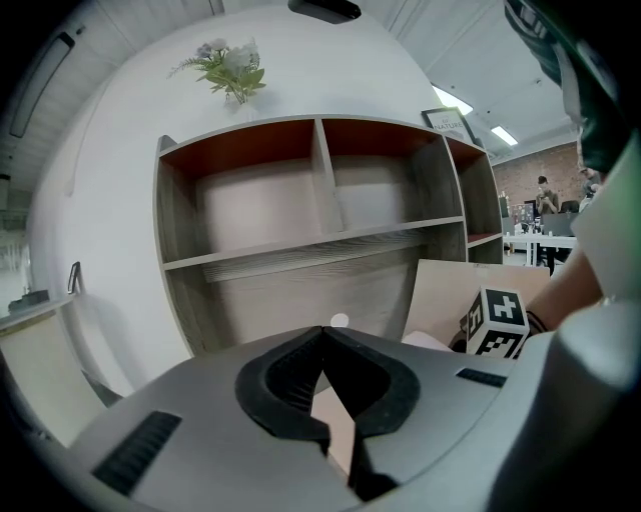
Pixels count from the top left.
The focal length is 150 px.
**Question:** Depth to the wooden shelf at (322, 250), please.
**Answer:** 36.5 centimeters

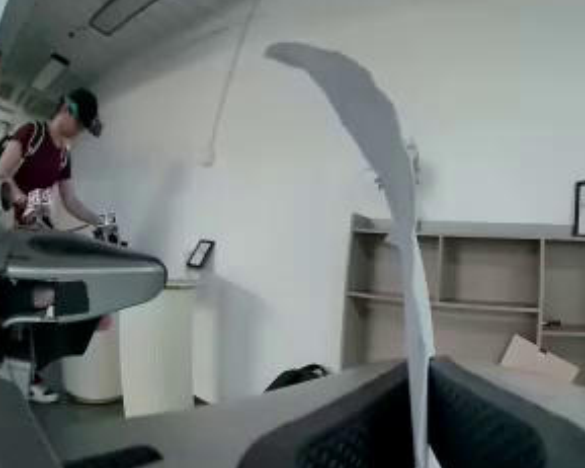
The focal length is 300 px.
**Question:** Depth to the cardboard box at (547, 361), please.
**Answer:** 60.7 centimeters

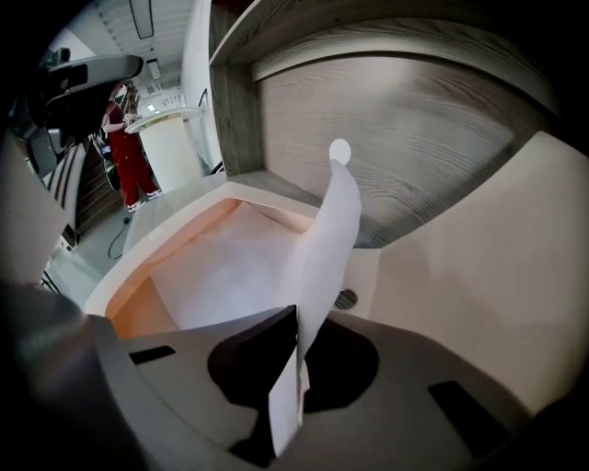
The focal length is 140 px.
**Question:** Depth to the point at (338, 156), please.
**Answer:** 19.9 centimeters

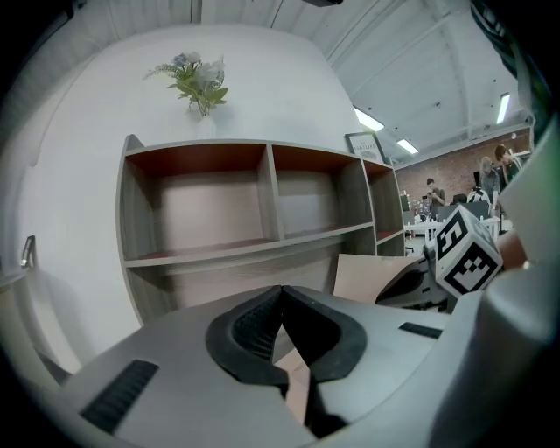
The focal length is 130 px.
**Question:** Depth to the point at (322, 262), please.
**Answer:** 48.9 centimeters

